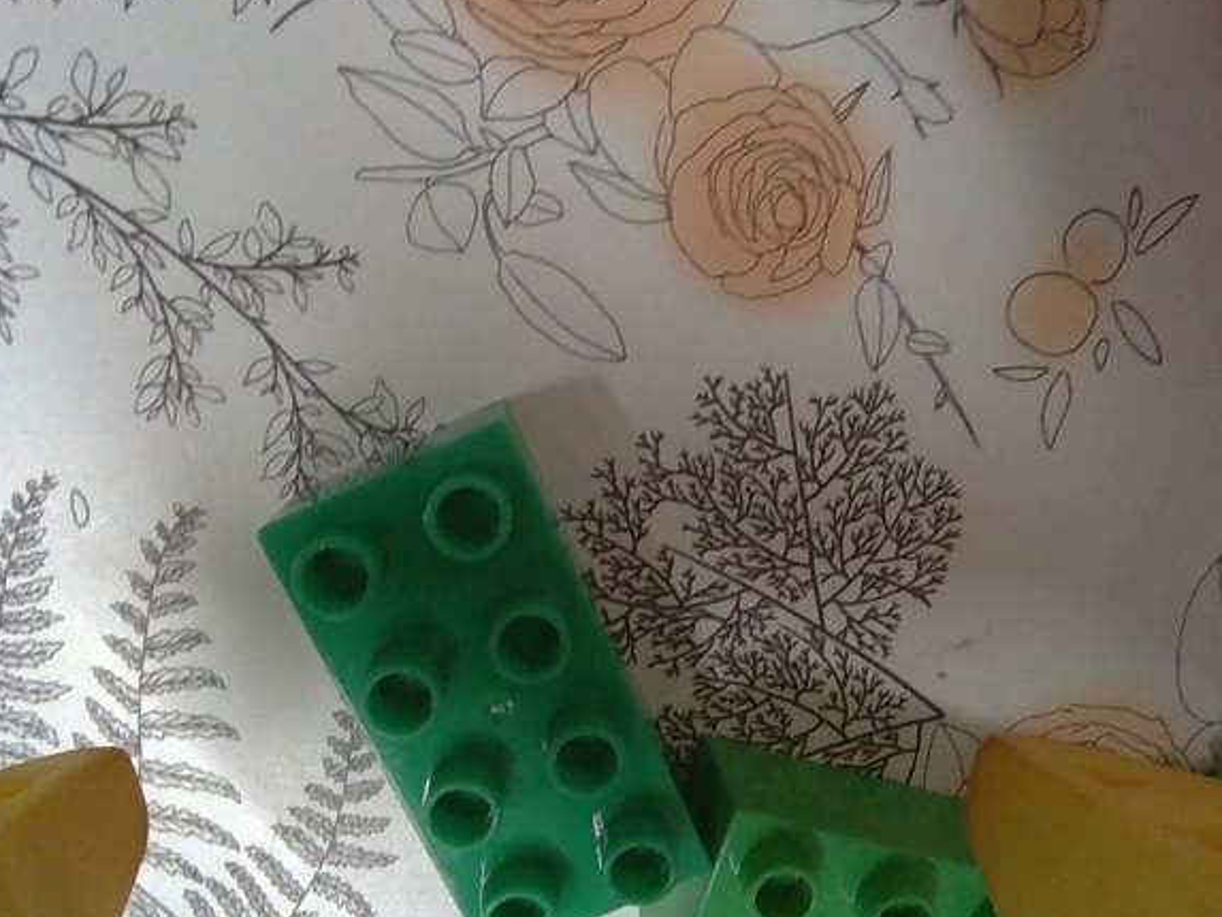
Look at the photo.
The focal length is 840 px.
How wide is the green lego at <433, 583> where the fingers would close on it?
3.0 centimeters

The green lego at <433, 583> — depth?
9.5 centimeters

